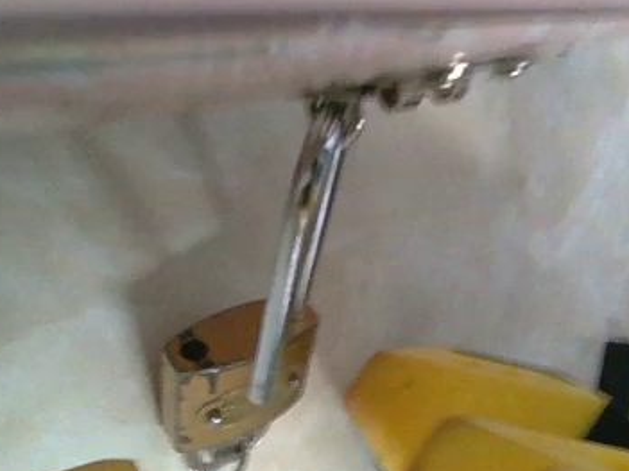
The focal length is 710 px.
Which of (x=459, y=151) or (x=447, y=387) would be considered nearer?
(x=447, y=387)

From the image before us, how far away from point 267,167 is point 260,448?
65mm

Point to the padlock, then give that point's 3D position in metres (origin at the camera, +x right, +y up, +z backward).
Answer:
(230,376), at (-0.015, -0.025, -0.127)

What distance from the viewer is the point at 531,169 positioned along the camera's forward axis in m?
0.269

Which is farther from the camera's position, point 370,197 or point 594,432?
point 370,197

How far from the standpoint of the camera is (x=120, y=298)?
0.437ft

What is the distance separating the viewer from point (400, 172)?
202mm

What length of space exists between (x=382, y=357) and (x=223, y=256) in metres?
0.042

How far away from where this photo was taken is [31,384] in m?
0.121

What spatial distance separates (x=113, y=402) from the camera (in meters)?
0.133

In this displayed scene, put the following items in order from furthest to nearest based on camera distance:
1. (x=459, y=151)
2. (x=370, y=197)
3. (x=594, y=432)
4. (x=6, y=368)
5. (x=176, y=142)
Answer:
(x=459, y=151) > (x=370, y=197) > (x=594, y=432) > (x=176, y=142) > (x=6, y=368)

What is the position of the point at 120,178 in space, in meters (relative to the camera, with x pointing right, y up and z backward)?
(-0.036, 0.011, -0.132)

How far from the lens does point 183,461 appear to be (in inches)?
5.76

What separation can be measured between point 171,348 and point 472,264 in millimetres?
132

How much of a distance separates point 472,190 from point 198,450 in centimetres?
13.4

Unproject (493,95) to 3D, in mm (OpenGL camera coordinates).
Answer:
(62, 48, -242)

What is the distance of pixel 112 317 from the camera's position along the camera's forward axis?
5.19 inches

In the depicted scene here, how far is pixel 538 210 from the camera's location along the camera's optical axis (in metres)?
0.276
